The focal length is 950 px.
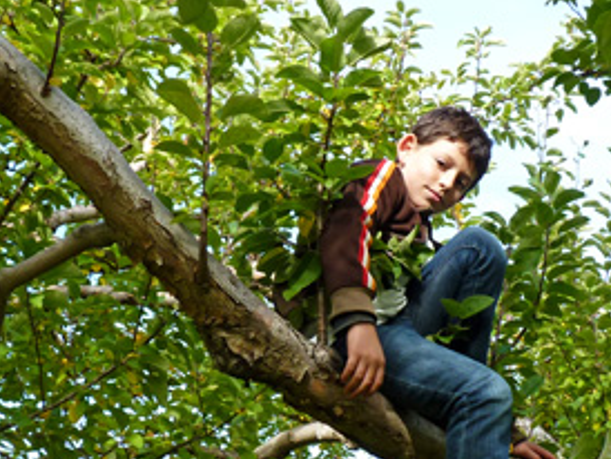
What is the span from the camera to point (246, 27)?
2046 millimetres

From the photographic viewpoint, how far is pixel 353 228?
247 cm

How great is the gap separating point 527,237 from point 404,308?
1.68ft

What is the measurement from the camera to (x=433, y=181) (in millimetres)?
3095

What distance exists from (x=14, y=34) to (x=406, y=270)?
2.81m

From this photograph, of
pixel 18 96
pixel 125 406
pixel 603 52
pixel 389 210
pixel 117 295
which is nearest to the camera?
pixel 603 52

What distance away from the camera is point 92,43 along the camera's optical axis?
13.8 ft

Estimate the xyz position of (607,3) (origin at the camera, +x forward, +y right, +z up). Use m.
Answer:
(3.33, 1.05, 0.79)

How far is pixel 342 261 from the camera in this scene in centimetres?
247

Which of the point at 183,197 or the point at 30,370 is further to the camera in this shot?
the point at 183,197

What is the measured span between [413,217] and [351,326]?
572 mm

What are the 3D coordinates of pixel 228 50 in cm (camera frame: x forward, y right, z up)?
(213, -17, 40)

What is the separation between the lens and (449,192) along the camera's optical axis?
122 inches

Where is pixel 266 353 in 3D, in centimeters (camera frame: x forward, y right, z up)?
(240, -10, -31)

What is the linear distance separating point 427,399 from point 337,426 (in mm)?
254

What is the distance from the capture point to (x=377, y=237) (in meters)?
2.70

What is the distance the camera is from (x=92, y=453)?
5.46m

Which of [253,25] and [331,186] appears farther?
[331,186]

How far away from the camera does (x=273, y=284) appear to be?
281 centimetres

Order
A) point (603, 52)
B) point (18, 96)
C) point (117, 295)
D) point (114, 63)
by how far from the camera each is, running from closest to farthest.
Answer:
1. point (603, 52)
2. point (18, 96)
3. point (114, 63)
4. point (117, 295)

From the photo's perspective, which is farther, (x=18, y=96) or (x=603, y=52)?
(x=18, y=96)

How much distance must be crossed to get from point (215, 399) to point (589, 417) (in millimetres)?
2326

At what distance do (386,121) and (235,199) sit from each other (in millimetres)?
4341
